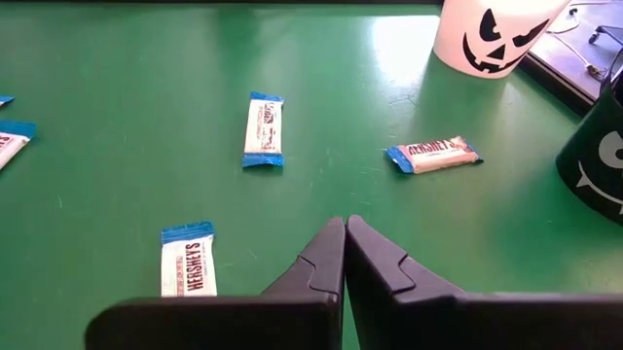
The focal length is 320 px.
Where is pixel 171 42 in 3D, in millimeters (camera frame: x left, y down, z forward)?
(173, -159, 373)

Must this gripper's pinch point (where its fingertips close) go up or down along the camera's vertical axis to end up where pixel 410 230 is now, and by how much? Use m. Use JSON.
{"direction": "down", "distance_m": 0.024}

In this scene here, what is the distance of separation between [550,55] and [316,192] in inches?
16.37

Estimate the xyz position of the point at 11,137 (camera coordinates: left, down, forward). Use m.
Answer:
(0.233, -0.029, 0.238)

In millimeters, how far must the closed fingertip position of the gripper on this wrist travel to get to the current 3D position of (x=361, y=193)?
149

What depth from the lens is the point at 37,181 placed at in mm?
226

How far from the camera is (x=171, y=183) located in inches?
9.42

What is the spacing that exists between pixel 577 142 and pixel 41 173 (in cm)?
44.5

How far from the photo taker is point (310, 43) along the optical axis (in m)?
0.413

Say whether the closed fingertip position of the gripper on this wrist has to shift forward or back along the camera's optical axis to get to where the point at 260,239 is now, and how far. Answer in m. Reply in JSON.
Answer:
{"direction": "forward", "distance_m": 0.109}

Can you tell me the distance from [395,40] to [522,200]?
0.935 ft

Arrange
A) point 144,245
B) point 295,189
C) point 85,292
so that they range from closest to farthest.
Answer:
point 85,292 → point 144,245 → point 295,189

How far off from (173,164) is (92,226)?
0.070 m

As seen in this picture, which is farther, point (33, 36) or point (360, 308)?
point (33, 36)

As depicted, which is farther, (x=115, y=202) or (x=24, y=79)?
(x=24, y=79)

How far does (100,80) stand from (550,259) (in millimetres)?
429

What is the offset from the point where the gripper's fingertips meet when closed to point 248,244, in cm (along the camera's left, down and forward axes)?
(5.7, 2.9, 10.5)

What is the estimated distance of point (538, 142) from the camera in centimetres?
33.3

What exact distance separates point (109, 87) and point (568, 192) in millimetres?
446

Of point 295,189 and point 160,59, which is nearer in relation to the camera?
point 295,189

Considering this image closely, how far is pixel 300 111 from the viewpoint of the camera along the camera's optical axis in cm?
31.6

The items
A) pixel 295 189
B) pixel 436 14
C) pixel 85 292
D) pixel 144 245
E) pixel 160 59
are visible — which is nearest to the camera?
pixel 85 292

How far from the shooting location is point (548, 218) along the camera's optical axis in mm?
265

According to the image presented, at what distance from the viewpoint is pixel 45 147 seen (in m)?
0.247

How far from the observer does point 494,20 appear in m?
0.350

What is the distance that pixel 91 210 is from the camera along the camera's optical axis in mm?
216

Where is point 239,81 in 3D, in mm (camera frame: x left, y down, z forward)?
(83, -101, 338)
